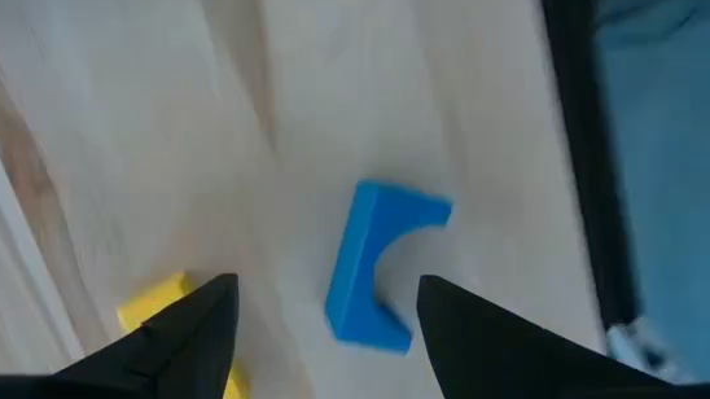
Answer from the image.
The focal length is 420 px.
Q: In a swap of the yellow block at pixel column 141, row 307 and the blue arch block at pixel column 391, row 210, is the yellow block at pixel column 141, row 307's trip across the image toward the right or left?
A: right
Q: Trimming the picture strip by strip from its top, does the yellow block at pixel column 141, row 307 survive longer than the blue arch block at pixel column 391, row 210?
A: yes
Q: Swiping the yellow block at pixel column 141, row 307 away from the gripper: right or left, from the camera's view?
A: left
